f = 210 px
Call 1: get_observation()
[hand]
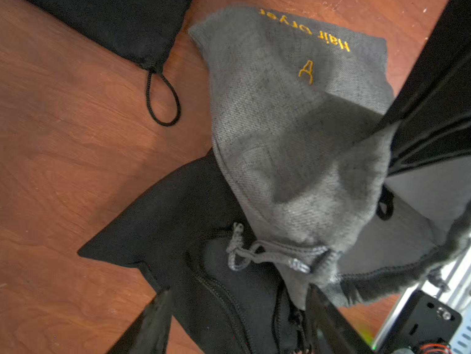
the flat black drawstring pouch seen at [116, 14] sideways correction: left by 4.8 inches
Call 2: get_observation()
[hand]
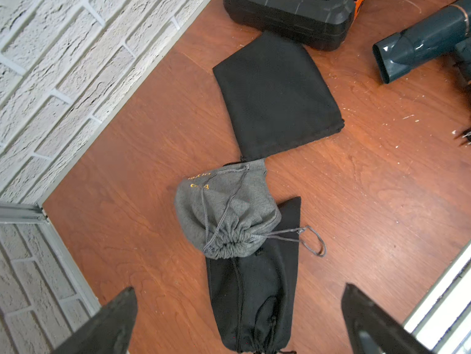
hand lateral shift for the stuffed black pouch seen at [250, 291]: right by 0.6 inches
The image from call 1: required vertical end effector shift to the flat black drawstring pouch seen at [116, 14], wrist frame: up by 5.0 inches
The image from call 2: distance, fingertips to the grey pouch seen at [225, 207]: 6.8 inches
